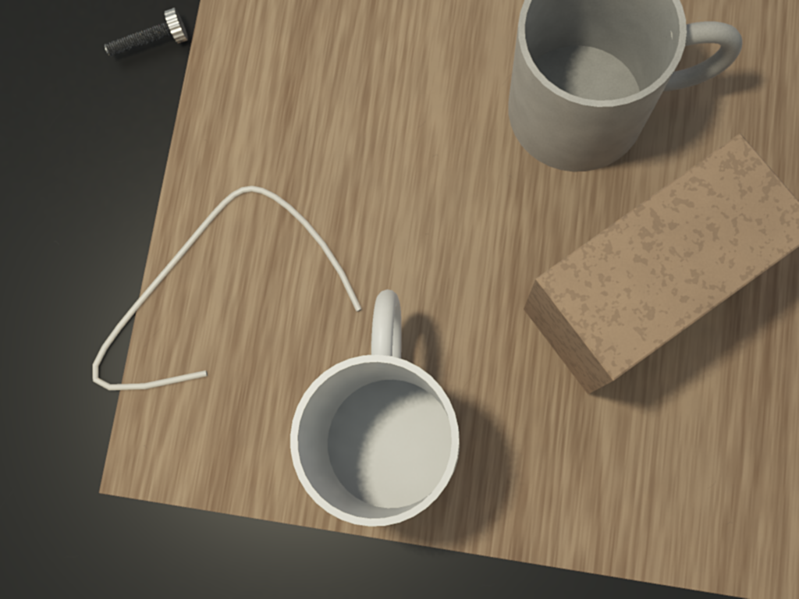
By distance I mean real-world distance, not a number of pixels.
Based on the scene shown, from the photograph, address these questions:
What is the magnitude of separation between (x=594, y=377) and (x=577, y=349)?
0.76 inches

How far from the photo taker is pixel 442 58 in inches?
19.61

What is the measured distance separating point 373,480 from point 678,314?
0.179 m

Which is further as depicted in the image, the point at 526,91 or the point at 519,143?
the point at 519,143

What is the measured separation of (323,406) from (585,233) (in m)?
0.174

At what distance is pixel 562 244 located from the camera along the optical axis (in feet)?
1.551

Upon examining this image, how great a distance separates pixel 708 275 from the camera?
1.257 ft

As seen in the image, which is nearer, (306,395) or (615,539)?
(306,395)

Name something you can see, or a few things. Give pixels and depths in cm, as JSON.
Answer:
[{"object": "bolt", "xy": [150, 34], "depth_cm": 50.2}]

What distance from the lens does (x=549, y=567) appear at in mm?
443

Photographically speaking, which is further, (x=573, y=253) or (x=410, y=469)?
(x=410, y=469)

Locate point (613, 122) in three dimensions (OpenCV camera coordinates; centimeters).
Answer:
(10.3, -8.5, 41.2)

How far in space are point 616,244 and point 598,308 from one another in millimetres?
31

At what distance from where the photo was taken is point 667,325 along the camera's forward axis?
0.380m

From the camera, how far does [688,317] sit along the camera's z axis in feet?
1.248

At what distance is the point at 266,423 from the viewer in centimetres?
46.6

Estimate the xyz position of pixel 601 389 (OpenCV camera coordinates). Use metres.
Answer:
(0.107, 0.048, 0.457)

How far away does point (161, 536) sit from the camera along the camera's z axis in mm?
460
